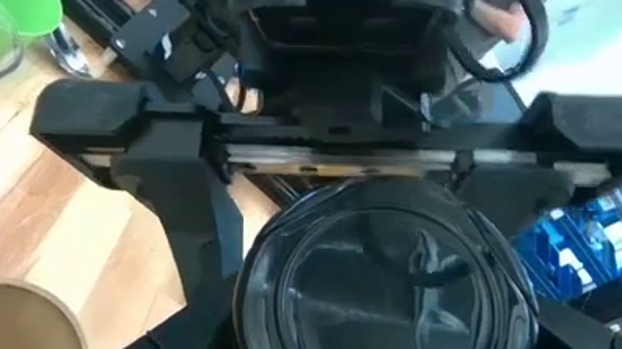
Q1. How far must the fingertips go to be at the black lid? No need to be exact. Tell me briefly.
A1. 4cm from the fingertips.

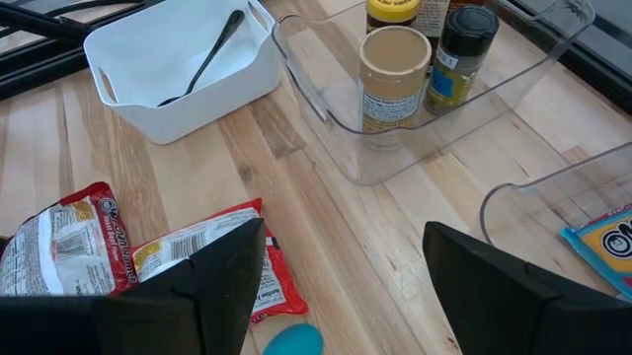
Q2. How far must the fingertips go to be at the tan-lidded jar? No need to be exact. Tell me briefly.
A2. 21cm from the fingertips.

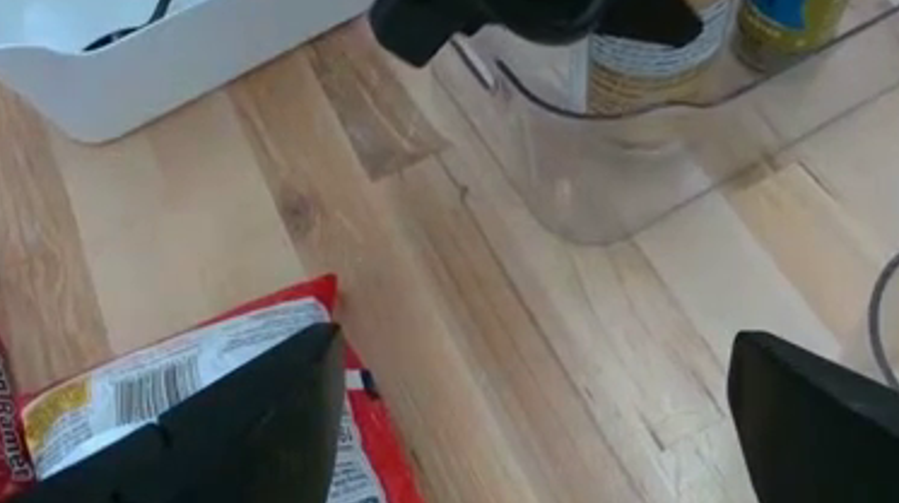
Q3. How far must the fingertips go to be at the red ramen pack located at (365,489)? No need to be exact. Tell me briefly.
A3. 18cm from the fingertips.

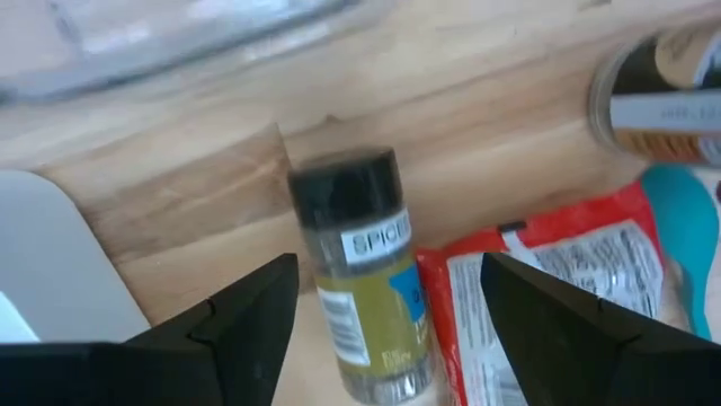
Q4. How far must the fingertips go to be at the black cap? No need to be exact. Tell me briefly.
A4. 4cm from the fingertips.

